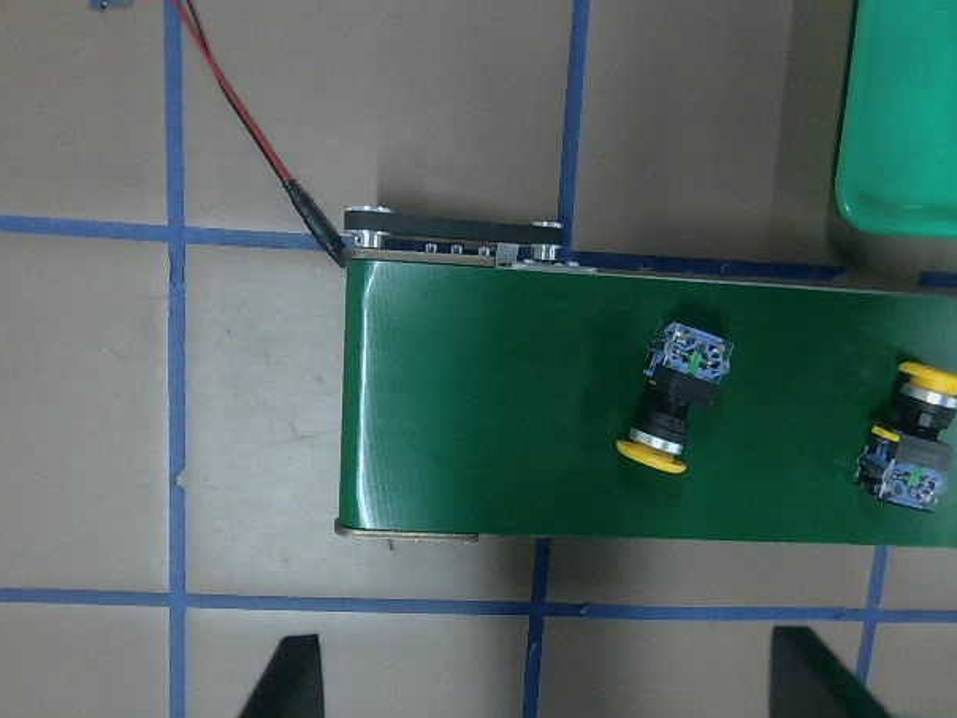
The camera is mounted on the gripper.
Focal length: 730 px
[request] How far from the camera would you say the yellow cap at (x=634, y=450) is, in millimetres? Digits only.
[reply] 398
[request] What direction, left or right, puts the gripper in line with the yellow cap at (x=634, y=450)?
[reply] right
